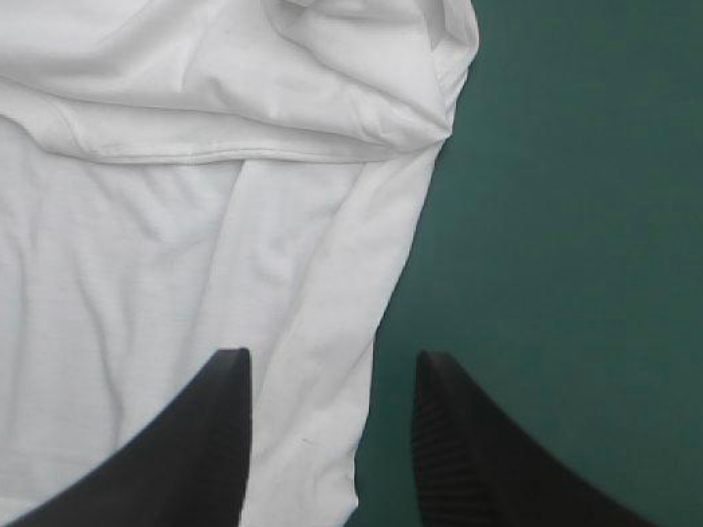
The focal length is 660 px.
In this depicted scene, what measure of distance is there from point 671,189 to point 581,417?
130 millimetres

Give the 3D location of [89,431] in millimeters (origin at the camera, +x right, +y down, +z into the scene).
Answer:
(-140, 89, 358)

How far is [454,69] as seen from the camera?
0.375 meters

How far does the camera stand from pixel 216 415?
93 mm

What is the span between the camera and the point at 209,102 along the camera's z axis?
1.213ft

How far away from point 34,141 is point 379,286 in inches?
8.56

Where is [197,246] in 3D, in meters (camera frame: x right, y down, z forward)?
(-0.086, -0.010, 0.368)

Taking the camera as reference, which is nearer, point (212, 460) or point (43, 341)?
point (212, 460)

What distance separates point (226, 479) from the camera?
0.100 m

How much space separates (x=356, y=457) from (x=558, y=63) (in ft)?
0.799

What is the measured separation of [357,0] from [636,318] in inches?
8.72

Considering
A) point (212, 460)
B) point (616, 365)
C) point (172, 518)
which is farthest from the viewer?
point (616, 365)

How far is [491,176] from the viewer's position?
36.8cm

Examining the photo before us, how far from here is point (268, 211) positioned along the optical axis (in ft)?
1.205

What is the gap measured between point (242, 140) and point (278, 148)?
0.071ft

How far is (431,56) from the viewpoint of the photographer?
371mm

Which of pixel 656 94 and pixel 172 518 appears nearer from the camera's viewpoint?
pixel 172 518

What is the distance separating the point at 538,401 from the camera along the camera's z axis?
35.2 cm

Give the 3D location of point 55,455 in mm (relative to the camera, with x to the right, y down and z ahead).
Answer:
(-158, 102, 357)

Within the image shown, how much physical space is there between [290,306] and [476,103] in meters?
0.155

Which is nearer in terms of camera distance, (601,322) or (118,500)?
(118,500)

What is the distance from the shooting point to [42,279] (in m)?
0.369

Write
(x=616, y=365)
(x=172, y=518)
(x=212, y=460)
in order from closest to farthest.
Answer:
(x=172, y=518) → (x=212, y=460) → (x=616, y=365)
